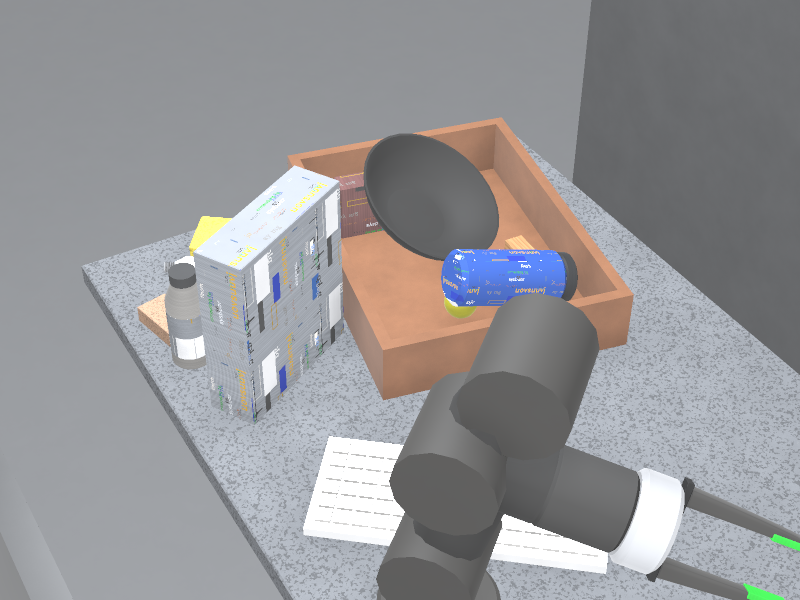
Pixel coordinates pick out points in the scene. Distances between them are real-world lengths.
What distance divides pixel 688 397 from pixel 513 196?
0.419 m

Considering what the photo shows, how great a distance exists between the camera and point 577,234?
62.94 inches

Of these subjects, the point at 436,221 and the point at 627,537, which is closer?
the point at 627,537

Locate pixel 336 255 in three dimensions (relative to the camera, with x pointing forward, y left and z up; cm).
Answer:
(148.9, 7.1, 5.0)

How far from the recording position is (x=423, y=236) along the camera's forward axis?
164.4 cm

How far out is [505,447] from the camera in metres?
1.011

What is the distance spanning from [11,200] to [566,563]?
2.059 metres

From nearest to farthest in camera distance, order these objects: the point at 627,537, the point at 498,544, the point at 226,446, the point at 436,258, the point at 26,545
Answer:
the point at 26,545, the point at 627,537, the point at 498,544, the point at 226,446, the point at 436,258

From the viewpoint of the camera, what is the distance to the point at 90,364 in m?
2.583

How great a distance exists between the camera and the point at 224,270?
1.328 meters

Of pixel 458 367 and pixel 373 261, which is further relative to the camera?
pixel 373 261

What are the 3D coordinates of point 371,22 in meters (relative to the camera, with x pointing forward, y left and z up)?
(3.664, 0.079, 0.765)

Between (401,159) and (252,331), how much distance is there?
393mm

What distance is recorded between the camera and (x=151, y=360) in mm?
1533

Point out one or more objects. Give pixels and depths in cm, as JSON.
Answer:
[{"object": "box", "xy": [271, 292], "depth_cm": 138.5}, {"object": "bottle", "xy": [184, 317], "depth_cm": 147.2}]

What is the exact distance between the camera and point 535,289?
153.8 cm

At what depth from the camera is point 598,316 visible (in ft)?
4.967

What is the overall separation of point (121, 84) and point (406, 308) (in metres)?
2.017
